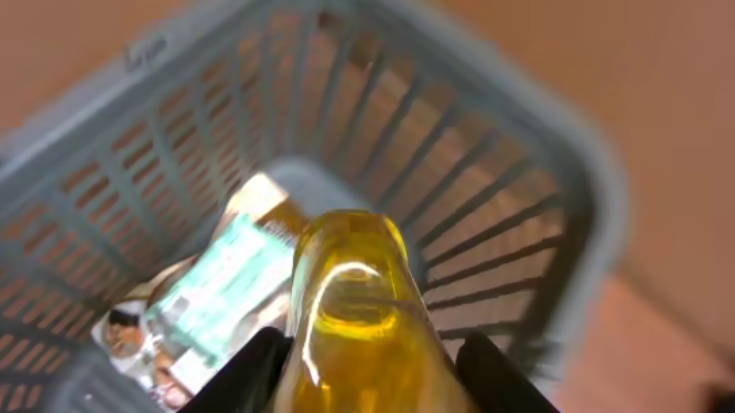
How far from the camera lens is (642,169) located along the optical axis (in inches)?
19.60

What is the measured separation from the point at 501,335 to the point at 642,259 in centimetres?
41.6

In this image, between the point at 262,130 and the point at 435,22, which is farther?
the point at 262,130

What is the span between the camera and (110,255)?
33.5 centimetres

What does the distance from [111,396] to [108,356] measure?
3.7 centimetres

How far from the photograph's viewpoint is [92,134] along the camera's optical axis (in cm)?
24.0

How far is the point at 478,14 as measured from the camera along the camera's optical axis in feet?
1.642

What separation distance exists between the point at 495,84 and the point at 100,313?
37.7 centimetres

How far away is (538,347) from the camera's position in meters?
0.245

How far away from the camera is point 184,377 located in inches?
15.33

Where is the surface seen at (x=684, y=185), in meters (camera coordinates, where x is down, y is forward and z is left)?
(-0.023, 0.477, -0.350)

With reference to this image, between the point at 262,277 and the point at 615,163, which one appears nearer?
the point at 615,163

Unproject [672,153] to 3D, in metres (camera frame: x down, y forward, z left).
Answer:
(-0.057, 0.460, -0.325)

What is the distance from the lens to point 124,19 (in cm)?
50.0

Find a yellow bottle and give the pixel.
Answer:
[354,290]

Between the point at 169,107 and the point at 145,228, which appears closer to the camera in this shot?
the point at 169,107

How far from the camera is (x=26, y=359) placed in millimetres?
326

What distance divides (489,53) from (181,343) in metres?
0.356
